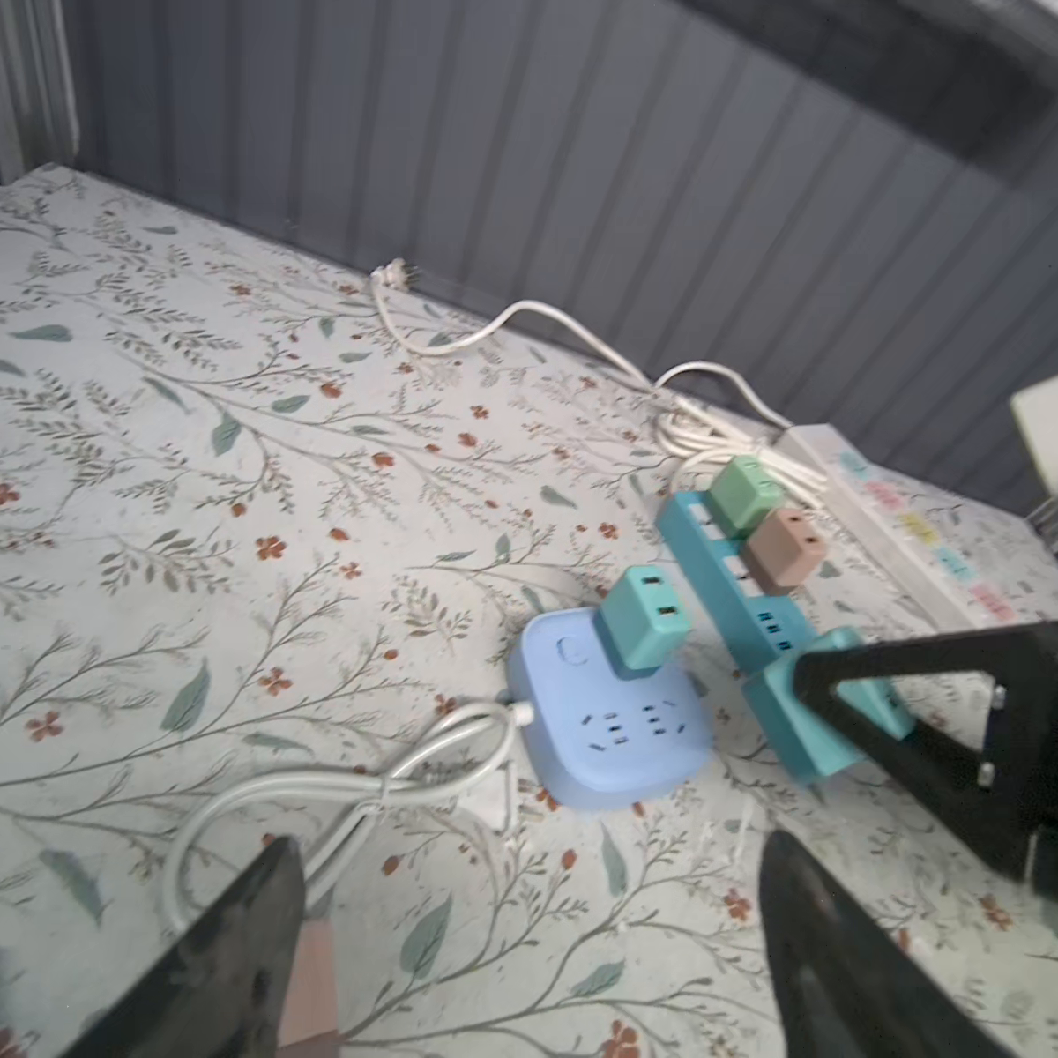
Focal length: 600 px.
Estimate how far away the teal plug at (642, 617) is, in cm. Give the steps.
True size ~ 4.7 cm
Opposite edges: (602, 637), (680, 600)
Size in the image = sqrt((680 - 602)**2 + (637 - 600)**2) = 86 px
Depth = focal length * true size / size in the image = 600 * 4.7 / 86 = 32.8 cm
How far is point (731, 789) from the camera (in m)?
0.339
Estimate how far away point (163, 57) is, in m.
0.500
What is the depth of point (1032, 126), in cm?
51.7
